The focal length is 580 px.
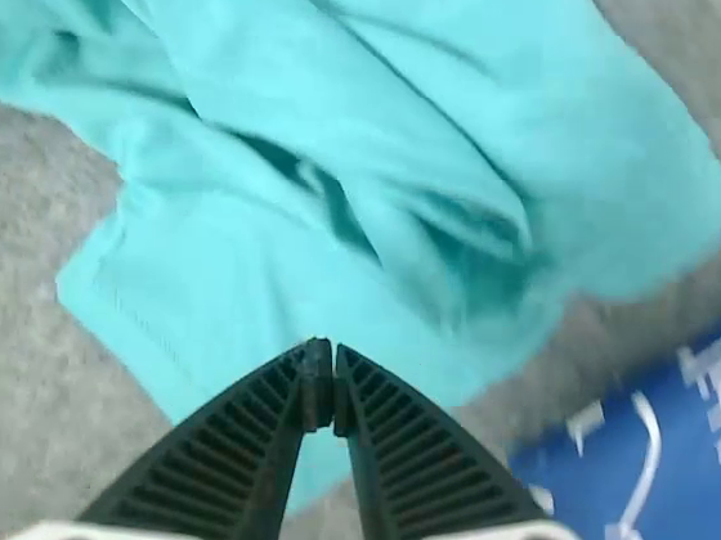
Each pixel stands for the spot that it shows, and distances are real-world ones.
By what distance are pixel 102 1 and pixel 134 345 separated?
0.359ft

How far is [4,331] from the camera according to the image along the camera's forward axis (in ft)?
0.642

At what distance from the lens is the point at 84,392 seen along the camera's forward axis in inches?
8.01

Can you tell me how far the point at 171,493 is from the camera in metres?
0.085

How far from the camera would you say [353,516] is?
0.738 feet

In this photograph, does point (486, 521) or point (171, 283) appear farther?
point (171, 283)

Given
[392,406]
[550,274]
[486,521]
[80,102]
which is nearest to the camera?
[486,521]

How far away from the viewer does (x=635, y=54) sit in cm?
18.4

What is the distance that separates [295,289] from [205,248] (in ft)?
0.109

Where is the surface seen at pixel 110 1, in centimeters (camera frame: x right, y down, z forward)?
(-7.5, -8.1, 17.6)

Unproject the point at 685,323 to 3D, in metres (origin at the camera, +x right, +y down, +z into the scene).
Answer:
(0.124, 0.020, 0.221)

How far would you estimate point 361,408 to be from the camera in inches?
4.34

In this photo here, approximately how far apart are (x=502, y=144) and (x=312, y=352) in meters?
0.102

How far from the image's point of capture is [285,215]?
0.197m

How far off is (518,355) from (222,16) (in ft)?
0.505

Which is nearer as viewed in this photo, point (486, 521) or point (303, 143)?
point (486, 521)

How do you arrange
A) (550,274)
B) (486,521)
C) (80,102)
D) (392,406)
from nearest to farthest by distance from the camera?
(486,521)
(392,406)
(80,102)
(550,274)

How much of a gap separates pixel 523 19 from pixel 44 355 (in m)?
0.194

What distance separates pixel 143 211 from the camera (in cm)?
19.1

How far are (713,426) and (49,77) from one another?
0.828 ft

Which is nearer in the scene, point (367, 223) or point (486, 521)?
point (486, 521)

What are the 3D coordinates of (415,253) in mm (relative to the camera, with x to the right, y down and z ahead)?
(19, -5, 196)

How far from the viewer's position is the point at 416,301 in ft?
0.670
